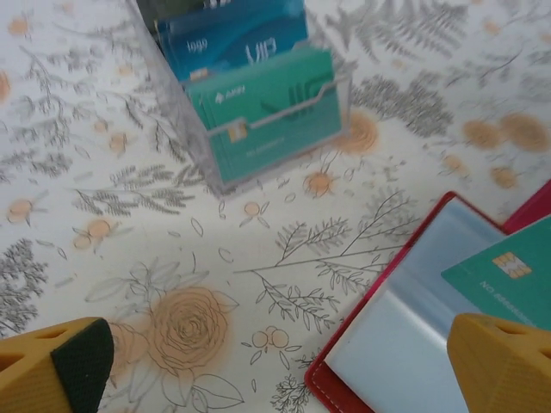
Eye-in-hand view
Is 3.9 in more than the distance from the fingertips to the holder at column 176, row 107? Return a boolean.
False
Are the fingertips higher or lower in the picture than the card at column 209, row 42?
Lower
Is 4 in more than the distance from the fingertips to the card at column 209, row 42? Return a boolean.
False
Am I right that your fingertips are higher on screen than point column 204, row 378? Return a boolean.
True
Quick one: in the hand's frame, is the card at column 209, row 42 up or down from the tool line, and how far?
2.9 in up
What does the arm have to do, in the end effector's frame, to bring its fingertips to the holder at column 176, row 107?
2.4 in left; 1.5 in up; 5.5 in forward
